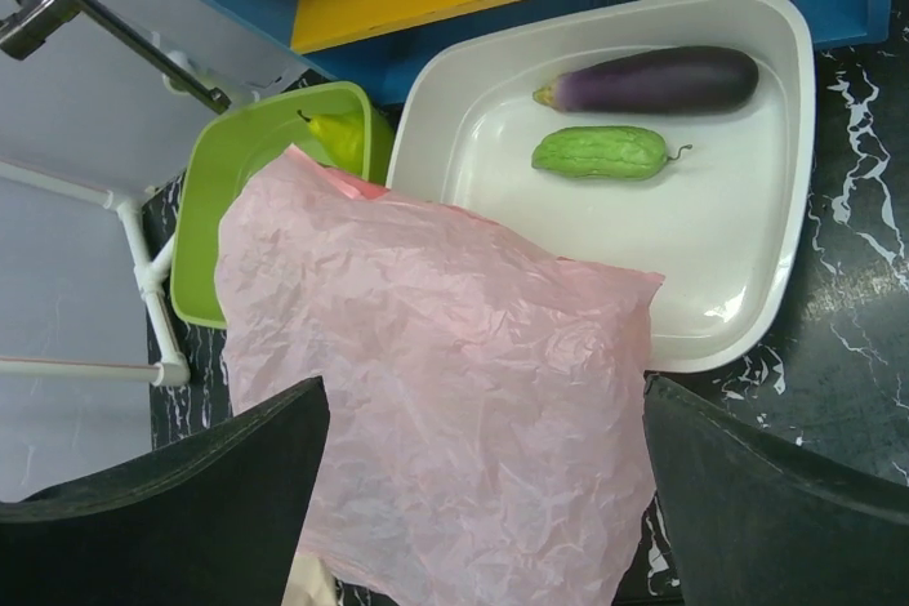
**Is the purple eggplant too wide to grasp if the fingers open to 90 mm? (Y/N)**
N.

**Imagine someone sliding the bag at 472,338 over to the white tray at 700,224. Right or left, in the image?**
Right.

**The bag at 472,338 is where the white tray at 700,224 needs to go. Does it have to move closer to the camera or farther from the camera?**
Closer.

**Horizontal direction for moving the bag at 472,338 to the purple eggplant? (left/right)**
Right.

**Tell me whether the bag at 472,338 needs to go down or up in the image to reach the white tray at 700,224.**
Up.

